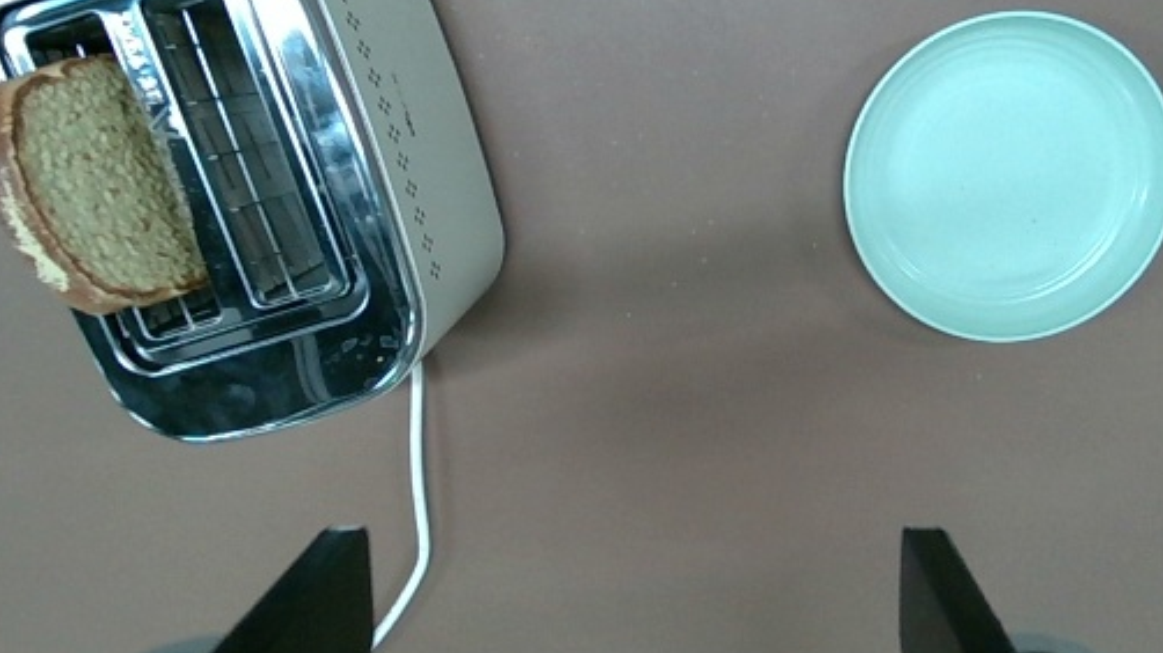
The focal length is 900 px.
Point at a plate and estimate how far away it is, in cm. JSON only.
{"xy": [1015, 167], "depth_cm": 55.0}
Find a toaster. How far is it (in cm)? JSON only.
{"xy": [262, 12], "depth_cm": 36.7}
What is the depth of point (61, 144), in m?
0.354
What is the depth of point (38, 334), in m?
0.587
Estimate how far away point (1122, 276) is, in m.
0.550
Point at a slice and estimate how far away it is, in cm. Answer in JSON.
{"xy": [82, 191], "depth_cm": 35.8}
